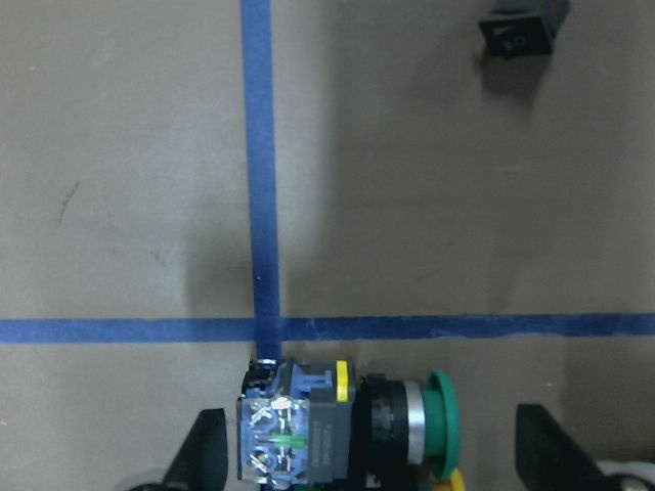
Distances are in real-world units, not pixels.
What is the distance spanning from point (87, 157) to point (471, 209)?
14.0cm

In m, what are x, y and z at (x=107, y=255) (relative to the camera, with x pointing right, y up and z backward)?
(-0.082, -0.003, -0.175)

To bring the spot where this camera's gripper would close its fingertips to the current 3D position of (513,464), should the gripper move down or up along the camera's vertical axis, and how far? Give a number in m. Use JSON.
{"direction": "down", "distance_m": 0.037}

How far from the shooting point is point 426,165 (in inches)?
6.88

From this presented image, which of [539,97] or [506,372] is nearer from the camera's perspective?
[539,97]

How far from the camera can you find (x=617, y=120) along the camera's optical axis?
0.575 ft

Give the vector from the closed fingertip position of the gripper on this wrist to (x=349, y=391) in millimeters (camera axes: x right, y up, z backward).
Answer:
(-6, 7, -6)

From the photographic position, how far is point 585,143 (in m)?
0.176

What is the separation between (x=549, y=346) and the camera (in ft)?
0.638

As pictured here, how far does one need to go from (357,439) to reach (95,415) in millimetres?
106

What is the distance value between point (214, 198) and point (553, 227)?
0.423 feet

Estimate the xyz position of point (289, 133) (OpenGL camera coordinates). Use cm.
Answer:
(-1.5, 4.1, -16.9)

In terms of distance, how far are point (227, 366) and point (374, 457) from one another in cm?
6.6

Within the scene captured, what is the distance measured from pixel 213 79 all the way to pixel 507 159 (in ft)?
0.359

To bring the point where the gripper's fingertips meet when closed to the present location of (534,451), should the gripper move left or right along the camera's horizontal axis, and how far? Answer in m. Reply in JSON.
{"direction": "right", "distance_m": 0.044}

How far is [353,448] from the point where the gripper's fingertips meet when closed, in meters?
0.019

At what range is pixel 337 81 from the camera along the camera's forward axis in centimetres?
16.6

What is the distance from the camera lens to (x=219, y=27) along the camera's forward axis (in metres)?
0.160

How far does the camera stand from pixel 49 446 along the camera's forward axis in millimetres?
191

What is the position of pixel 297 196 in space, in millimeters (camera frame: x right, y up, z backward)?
(-12, 19, -175)

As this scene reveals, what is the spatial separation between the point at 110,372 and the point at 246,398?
60mm

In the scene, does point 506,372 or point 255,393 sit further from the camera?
point 506,372

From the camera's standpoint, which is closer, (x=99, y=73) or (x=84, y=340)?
(x=99, y=73)

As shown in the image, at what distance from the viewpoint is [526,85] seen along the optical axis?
170mm

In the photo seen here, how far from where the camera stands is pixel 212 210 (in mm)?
174
